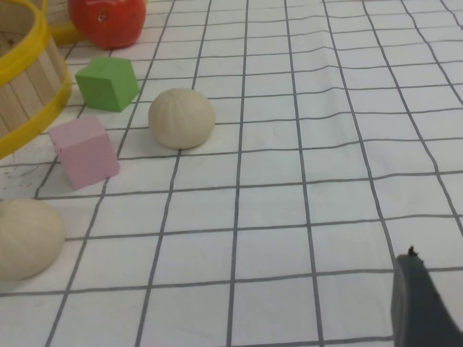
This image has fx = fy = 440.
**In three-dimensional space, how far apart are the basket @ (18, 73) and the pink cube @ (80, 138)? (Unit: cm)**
9.4 centimetres

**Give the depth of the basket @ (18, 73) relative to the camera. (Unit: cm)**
34.2 centimetres

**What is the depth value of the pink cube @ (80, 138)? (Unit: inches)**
11.9 inches

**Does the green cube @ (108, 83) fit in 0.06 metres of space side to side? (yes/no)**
yes

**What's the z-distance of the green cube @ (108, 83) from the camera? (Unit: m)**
0.372 metres

